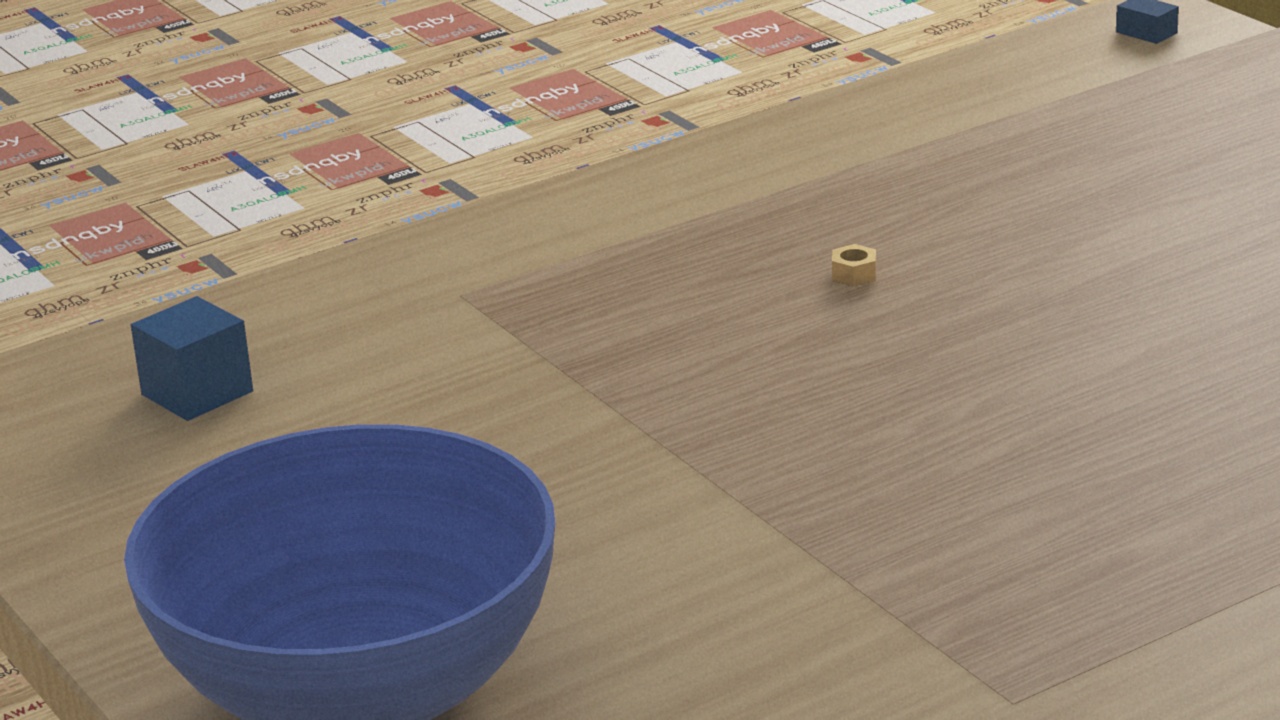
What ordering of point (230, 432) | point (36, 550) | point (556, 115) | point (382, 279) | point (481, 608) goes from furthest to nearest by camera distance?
point (556, 115) > point (382, 279) > point (230, 432) > point (36, 550) > point (481, 608)

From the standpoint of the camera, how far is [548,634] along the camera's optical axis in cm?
99.8

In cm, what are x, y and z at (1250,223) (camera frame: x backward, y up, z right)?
(-126.0, 6.2, 27.7)

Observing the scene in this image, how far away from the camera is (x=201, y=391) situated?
1.148 metres

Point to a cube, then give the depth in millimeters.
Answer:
(192, 358), 1139 millimeters

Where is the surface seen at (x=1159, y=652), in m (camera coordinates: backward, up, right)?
(-0.969, -0.102, 0.182)

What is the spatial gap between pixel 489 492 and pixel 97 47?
2.330 meters

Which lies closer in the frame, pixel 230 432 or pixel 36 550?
pixel 36 550

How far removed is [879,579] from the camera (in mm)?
1018

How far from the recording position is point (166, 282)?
2670 mm

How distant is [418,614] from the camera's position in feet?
3.287

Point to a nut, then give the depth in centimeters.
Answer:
(854, 265), 122.0 centimeters

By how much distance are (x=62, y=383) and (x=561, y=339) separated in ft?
0.701

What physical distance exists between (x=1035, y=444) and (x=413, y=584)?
10.21 inches

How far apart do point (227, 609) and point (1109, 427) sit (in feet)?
1.180

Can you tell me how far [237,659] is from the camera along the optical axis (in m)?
0.890

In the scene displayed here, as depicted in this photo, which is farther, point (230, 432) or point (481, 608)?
point (230, 432)

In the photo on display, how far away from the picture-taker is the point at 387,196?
2817mm

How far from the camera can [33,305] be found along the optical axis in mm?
2641
